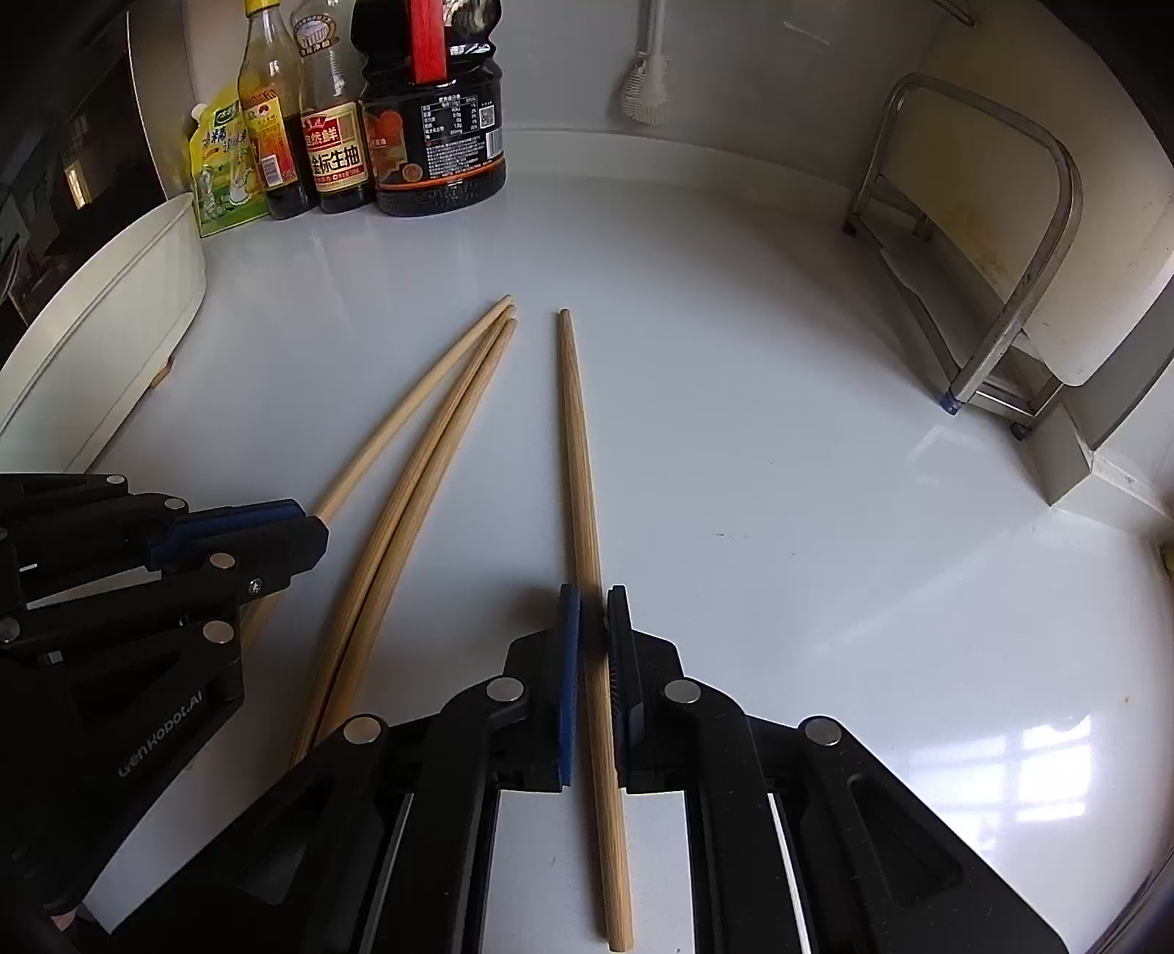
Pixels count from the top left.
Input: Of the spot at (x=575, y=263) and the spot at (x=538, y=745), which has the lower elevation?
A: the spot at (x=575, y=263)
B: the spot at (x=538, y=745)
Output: A: the spot at (x=575, y=263)
